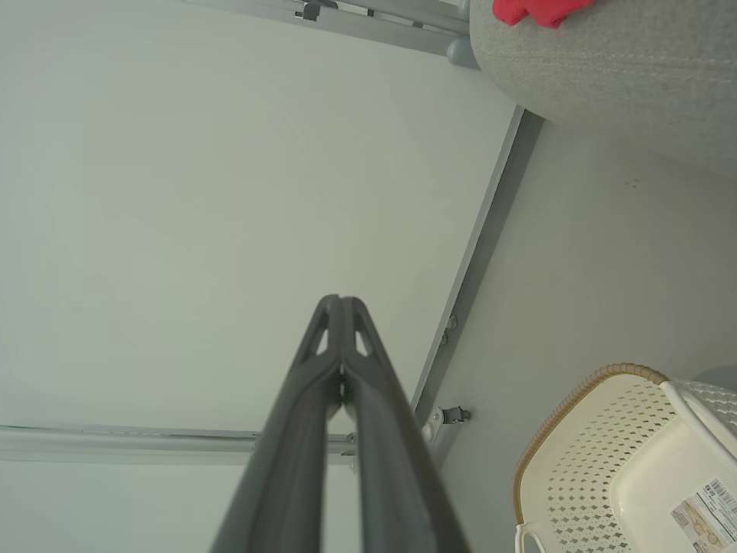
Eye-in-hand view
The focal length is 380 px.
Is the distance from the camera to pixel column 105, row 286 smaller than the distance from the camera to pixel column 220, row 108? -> no
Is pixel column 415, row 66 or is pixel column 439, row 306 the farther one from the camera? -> pixel column 439, row 306
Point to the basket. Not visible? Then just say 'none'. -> column 650, row 460
